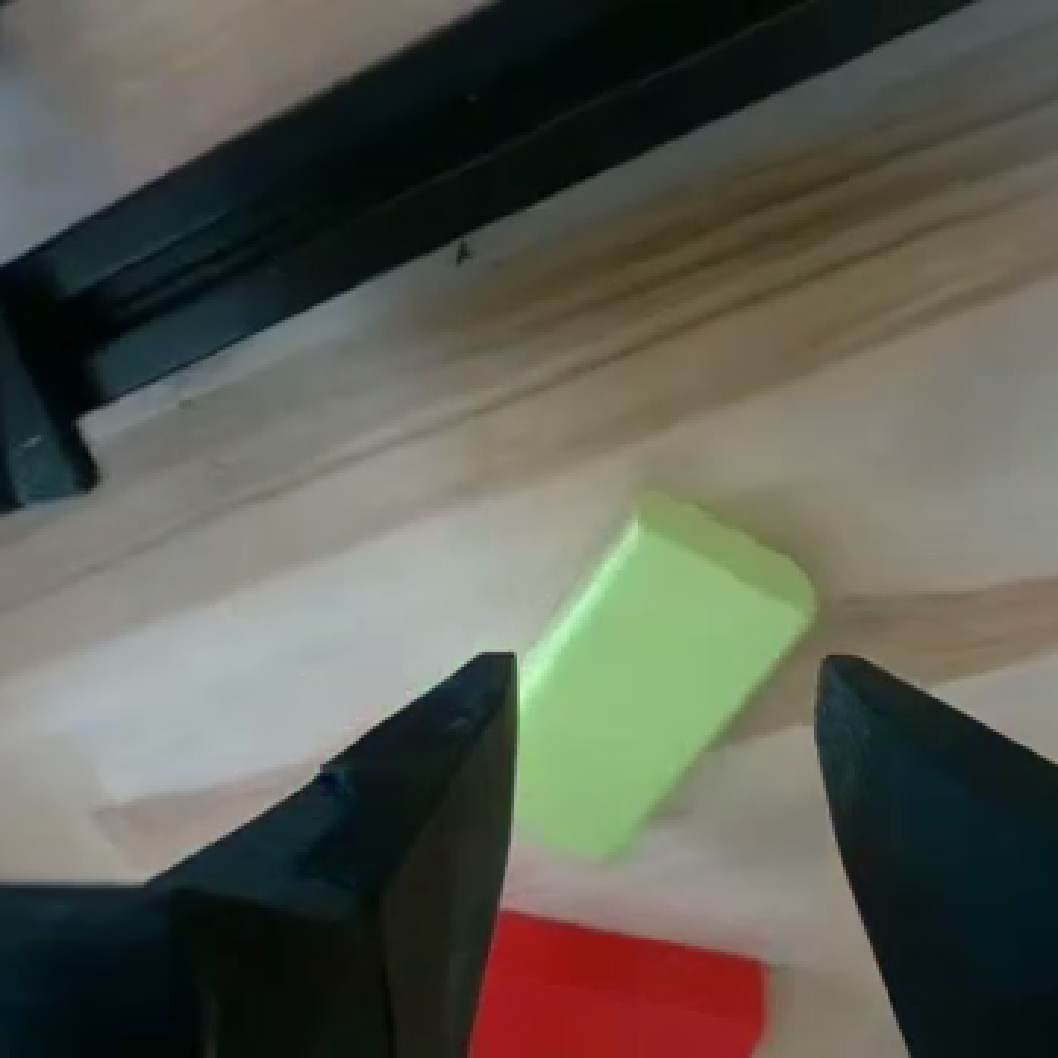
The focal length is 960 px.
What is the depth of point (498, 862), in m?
0.09
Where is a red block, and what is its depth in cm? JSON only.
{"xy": [621, 985], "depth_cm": 17.9}
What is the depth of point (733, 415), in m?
0.13
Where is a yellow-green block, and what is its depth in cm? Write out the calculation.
Location: (659, 674)
Endpoints: (552, 620), (712, 740)
Span in pixels = √((712 − 552)² + (740 − 620)²) = 200 px
True span ≈ 3.0 cm
Depth = focal length × true span / span in pixels = 960 × 3.0 / 200 = 14.4 cm
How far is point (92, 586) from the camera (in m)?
0.16
